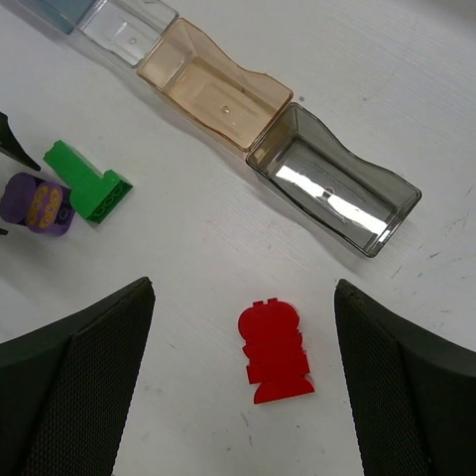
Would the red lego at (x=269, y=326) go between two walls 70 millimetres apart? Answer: yep
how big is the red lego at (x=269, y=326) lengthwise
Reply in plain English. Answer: 97 millimetres or so.
